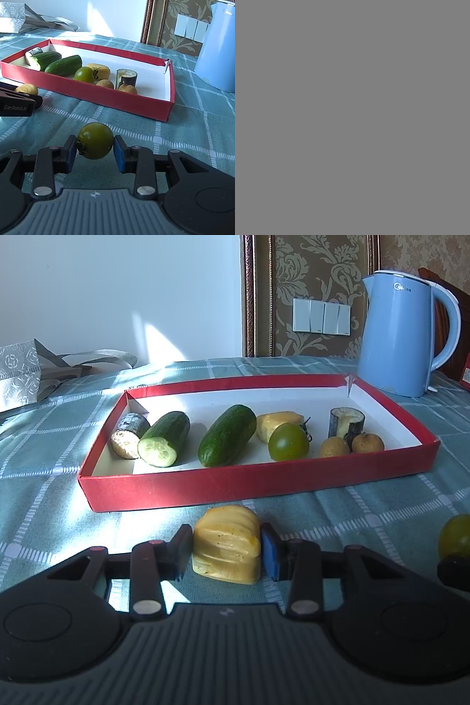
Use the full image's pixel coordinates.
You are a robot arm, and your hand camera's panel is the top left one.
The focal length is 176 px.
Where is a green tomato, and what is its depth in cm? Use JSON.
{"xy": [95, 140], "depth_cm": 13.1}
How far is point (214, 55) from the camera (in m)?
0.369
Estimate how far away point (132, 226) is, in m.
0.040
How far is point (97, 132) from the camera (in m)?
0.134
